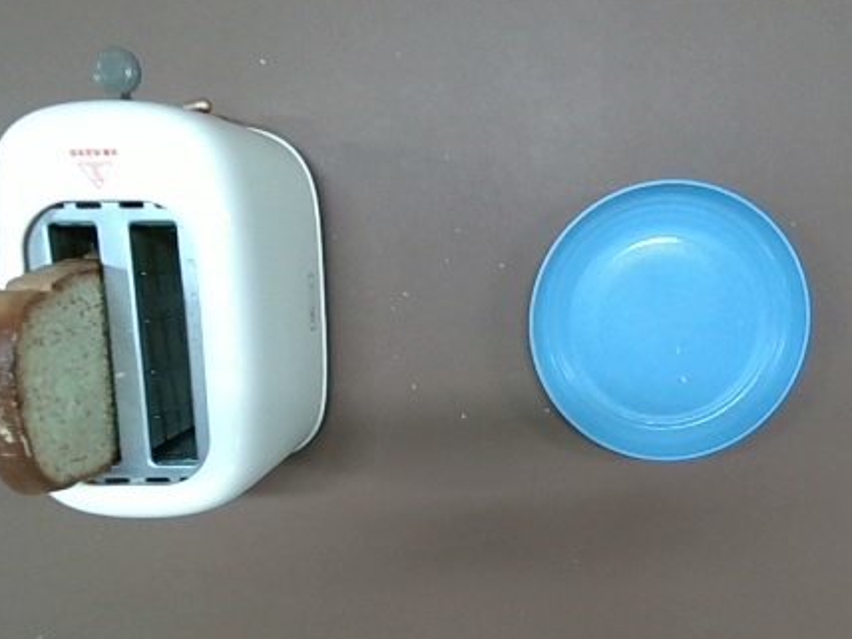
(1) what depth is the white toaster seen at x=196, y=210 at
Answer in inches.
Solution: 15.4 in
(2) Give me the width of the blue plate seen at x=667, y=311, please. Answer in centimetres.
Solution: 19.7 cm
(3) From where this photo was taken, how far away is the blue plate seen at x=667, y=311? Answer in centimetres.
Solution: 55.6 cm
